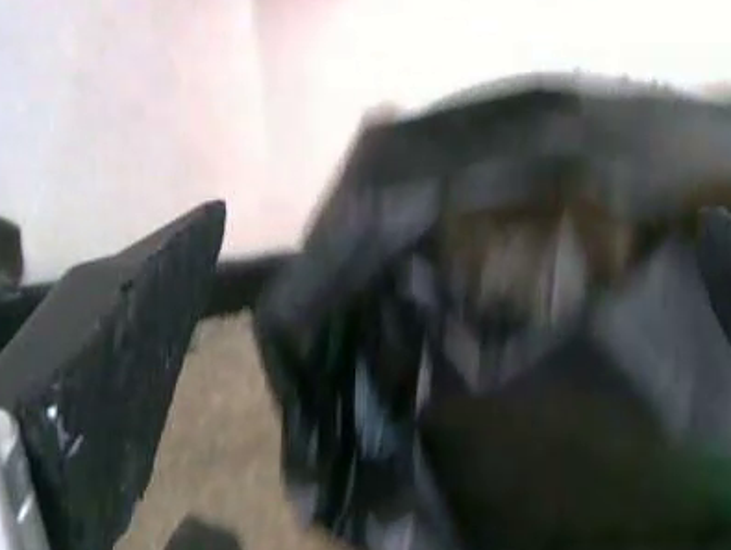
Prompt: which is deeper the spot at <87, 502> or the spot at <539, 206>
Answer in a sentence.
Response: I think the spot at <539, 206>.

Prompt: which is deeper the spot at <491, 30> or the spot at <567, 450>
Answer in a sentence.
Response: I think the spot at <491, 30>.

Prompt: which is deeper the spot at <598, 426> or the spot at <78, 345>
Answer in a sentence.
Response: I think the spot at <598, 426>.

